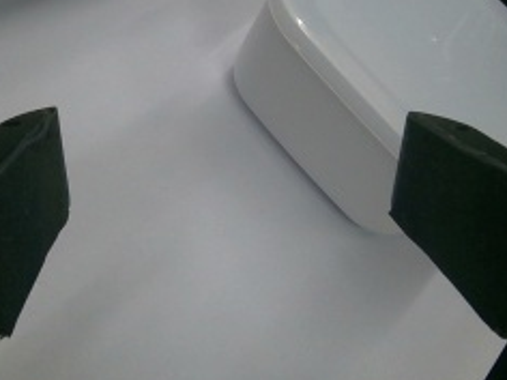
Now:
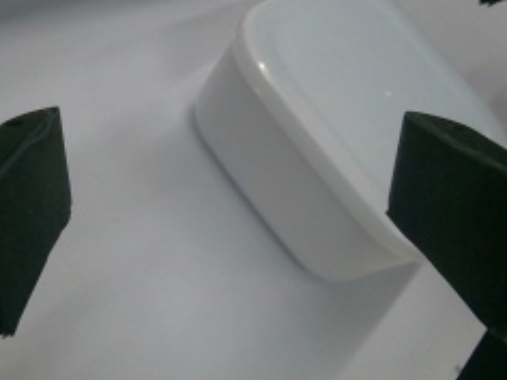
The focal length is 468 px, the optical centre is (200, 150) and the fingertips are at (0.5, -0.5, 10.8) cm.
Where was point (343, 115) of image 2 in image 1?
[387, 65]
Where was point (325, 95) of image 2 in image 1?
[367, 46]
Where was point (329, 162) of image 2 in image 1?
[376, 114]
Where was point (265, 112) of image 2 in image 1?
[306, 69]
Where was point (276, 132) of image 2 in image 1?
[318, 88]
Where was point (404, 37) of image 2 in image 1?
out of view
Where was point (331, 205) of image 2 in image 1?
[380, 158]
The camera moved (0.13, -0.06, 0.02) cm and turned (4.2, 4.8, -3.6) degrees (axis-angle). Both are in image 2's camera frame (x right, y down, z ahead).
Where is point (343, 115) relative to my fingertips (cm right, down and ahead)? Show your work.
Match in image 1: (387, 65)
Lens distortion: small
Corrected for the turn = (387, 65) rotated by (-4.2, -4.8, 3.6) degrees = (345, 112)
Shift in y = 112 − 115 = -3 px, too small to triangulate
Depth by eye ≈ 18.0 cm
Right of the camera = (x − centre x) × depth / focal length = (343 − 200) × 18.0 / 468 = 5.5 cm
Down from the camera = (y − centre y) × depth / focal length = (115 − 150) × 18.0 / 468 = -1.3 cm
From the fingertips = (right, down, depth) − fingertips = (5.5, -1.3, 18.0) − (0.5, -0.5, 10.8) = (5.0, -0.8, 7.2) cm
Would closing now pinch that exact spot? no
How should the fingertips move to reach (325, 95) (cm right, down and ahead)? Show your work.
Match in image 1: (367, 46)
Lens distortion: small
Corrected for the turn = (367, 46) rotated by (-4.2, -4.8, 3.6) degrees = (327, 93)
Shift in x = 327 − 325 = 2 px, too small to triangulate
Depth by eye ≈ 18.1 cm
Right of the camera = (x − centre x) × depth / focal length = (325 − 200) × 18.1 / 468 = 4.8 cm
Down from the camera = (y − centre y) × depth / focal length = (95 − 150) × 18.1 / 468 = -2.1 cm
From the fingertips = (right, down, depth) − fingertips = (4.8, -2.1, 18.1) − (0.5, -0.5, 10.8) = (4.3, -1.6, 7.3) cm
Would closing now pinch that exact spot? no
